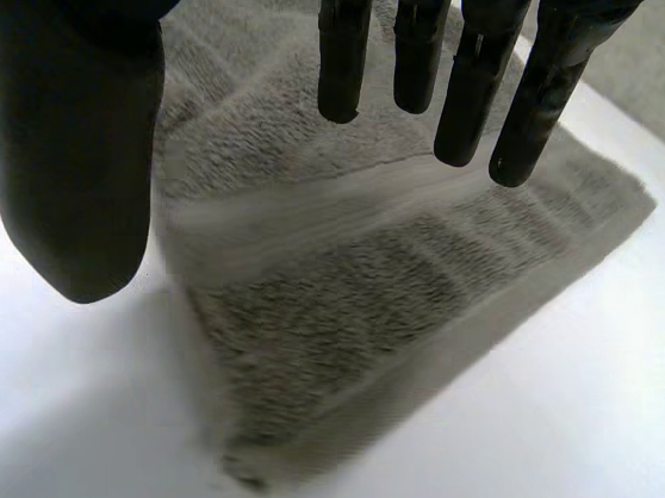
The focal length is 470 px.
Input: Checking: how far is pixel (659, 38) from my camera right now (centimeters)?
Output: In camera coordinates, pixel (659, 38) has a depth of 54.4 centimeters.
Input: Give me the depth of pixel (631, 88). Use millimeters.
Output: Pixel (631, 88) is at a depth of 578 millimeters.
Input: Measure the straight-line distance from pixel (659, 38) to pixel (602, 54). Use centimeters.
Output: Measured in 3D, the distance from pixel (659, 38) to pixel (602, 54) is 5.9 centimeters.
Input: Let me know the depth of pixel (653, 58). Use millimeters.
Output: From where the picture was taken, pixel (653, 58) is about 554 millimeters away.
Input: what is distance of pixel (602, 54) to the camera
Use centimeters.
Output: From the lens, pixel (602, 54) is about 58.2 centimeters away.
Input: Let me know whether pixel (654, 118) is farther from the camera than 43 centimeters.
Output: Yes
